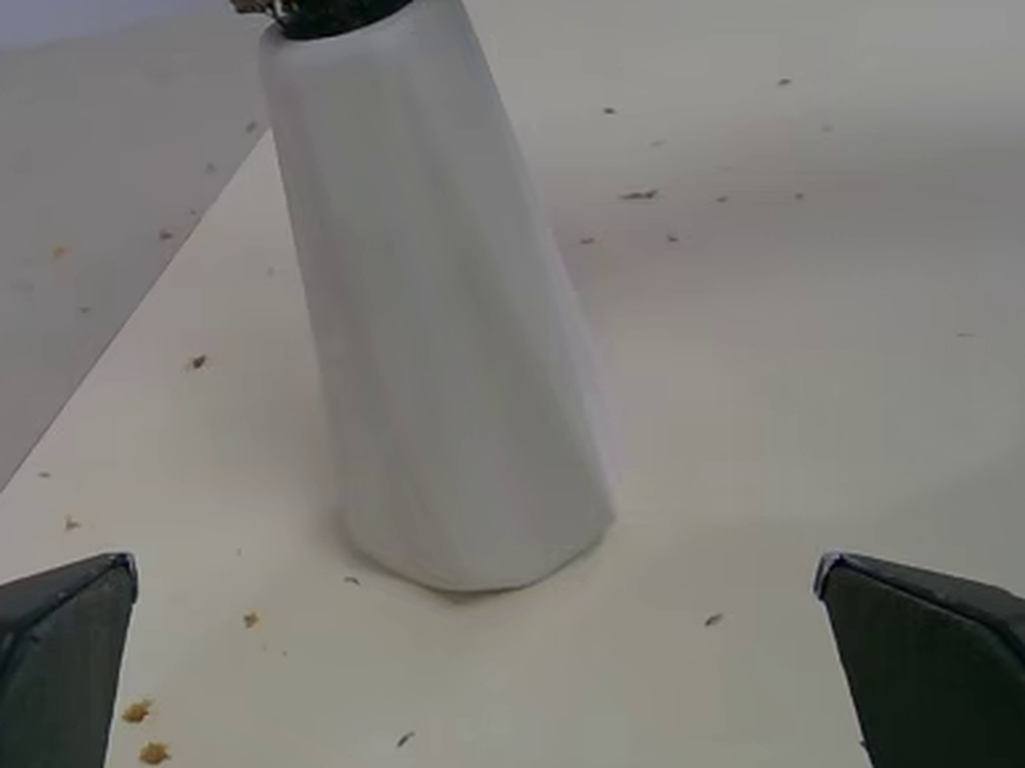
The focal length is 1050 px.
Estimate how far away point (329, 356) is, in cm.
24.4
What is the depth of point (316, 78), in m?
0.198
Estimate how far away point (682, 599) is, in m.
0.257
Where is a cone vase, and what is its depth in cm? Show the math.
Location: (438, 316)
Edges: (309, 309), (562, 264)
Size in the image = √((562 − 309)² + (309 − 264)²) = 257 px
Actual size ≈ 5.8 cm
Depth = focal length × actual size / size in the image = 1050 × 5.8 / 257 = 23.7 cm
